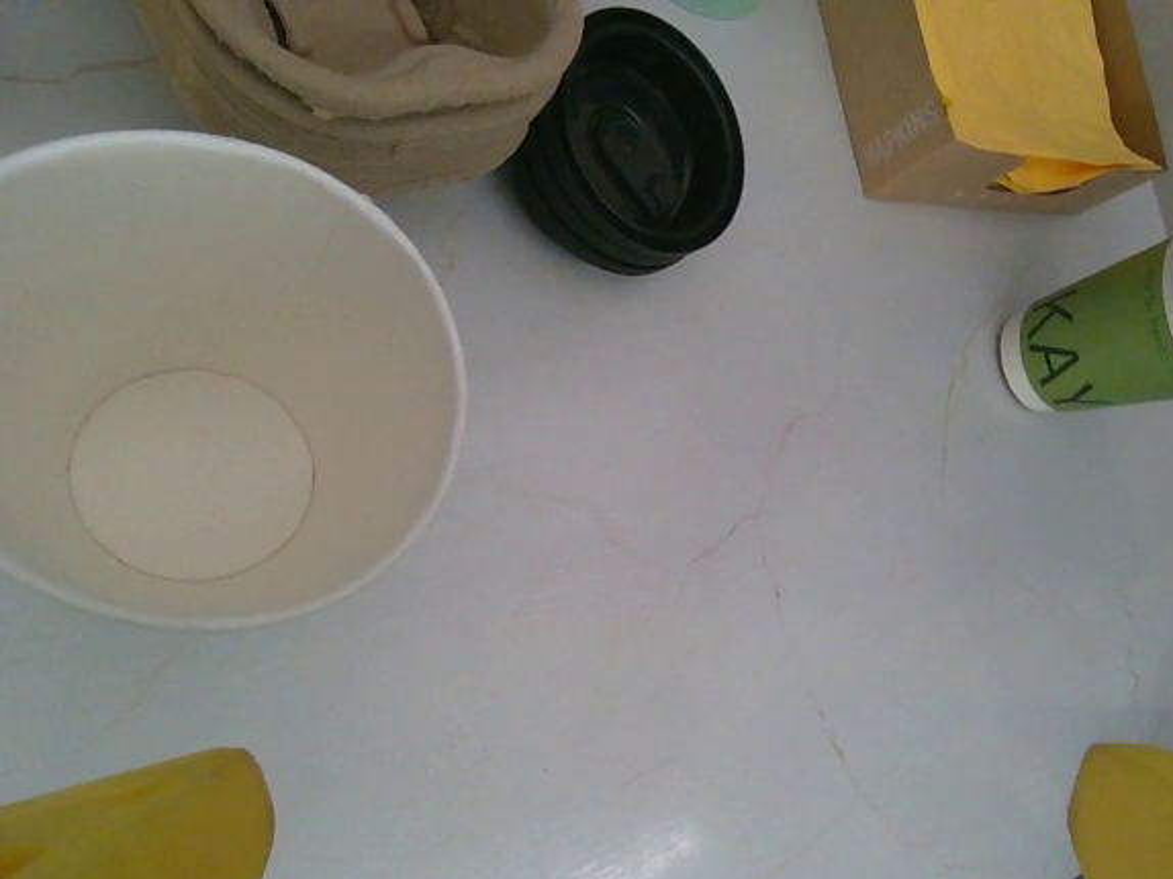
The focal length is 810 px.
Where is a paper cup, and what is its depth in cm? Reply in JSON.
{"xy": [233, 383], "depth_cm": 25.3}
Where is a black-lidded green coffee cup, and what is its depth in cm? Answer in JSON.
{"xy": [1147, 328], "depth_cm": 37.3}
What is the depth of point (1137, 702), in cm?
47.5
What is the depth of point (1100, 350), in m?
0.398
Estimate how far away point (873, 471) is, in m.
0.392
